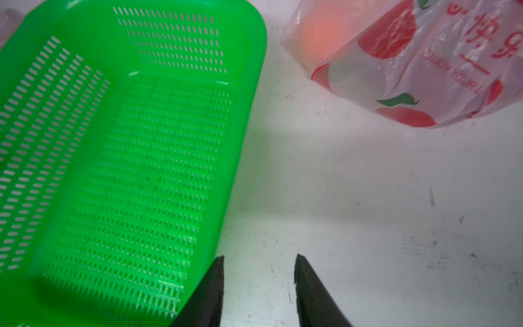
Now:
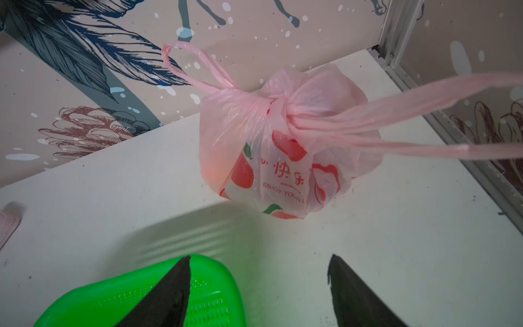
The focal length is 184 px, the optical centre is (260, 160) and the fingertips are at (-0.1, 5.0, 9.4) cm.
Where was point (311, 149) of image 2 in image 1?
out of view
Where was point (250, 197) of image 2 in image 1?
[374, 77]
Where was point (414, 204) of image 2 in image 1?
out of view
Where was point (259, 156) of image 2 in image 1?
[447, 2]
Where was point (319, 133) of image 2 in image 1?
out of view
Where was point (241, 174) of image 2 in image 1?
[387, 33]
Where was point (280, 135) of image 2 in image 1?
out of view
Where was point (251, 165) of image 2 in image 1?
[418, 17]
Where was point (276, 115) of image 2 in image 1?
out of view
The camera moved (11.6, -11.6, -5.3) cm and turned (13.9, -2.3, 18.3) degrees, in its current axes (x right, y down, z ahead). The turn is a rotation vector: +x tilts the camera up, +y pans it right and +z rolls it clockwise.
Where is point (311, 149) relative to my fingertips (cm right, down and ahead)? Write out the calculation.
Same point in image 1: out of view, so can't triangulate
Depth by eye ≈ 18.1 cm
Right of the camera = (x - centre x) · depth / focal length = (311 - 260) · 18.1 / 184 = 5.0 cm
Down from the camera = (y - centre y) · depth / focal length = (149 - 160) · 18.1 / 184 = -1.1 cm
From the fingertips = (right, down, depth) - fingertips = (5.0, -1.1, 18.1) - (-0.1, 5.0, 9.4) = (5.1, -6.1, 8.7) cm
Between the fingers? no
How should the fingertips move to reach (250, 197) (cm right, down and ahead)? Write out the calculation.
Same point in image 1: (374, 77)
Lens distortion: small
Corrected for the turn = (374, 77) rotated by (-13.9, 2.3, -18.3) degrees = (350, 95)
Shift in y = 95 - 197 = -102 px
Pixels from centre = 95 - 160 = -65 px
Depth = (focal length · move down - pixels from centre · move ahead) / shift = (184 · (-11.6) - (-65) · (-5.3)) / (-102) = (-2134.4 - 344.5) / (-102) = -2478.9 / (-102) = 24.3 cm
Right of the camera ≈ -1.4 cm
Down from the camera ≈ 4.5 cm
From the fingertips = (right, down, depth) - fingertips = (-1.4, 4.5, 24.3) - (-0.1, 5.0, 9.4) = (-1.3, -0.5, 14.9) cm
Between the fingers? no
